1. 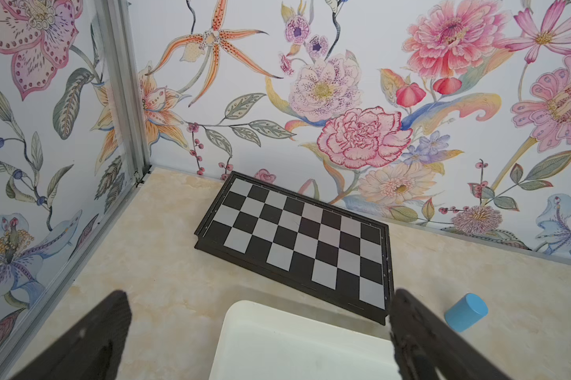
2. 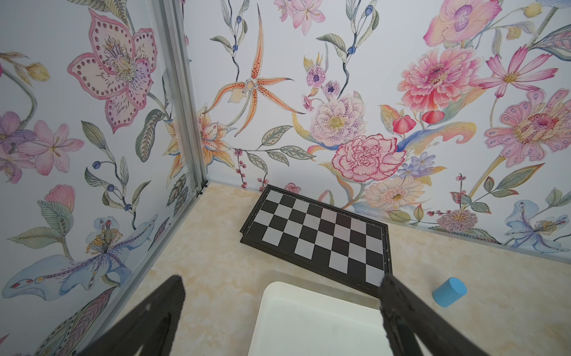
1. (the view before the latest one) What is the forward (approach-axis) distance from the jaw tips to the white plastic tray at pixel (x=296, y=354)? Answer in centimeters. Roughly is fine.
14
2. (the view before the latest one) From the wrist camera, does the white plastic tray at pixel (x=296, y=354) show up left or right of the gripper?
right
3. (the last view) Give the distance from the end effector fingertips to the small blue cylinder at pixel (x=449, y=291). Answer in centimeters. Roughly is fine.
44
